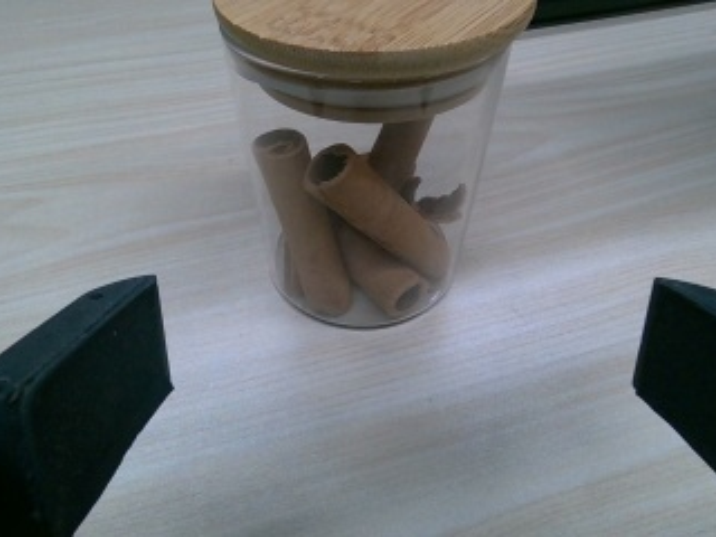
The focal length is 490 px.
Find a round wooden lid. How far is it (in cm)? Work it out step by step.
Position in the image: (390, 41)
Endpoints: (229, 41), (511, 41)
Size in the image = 511 - 229 = 282 px
True size: about 5.3 cm
Distance = focal length * true size / size in the image = 490 * 5.3 / 282 = 9.2 cm
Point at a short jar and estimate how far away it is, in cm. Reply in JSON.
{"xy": [368, 77], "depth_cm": 8.6}
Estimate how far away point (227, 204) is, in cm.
19.1
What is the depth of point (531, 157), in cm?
20.8
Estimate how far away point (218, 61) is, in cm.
26.2
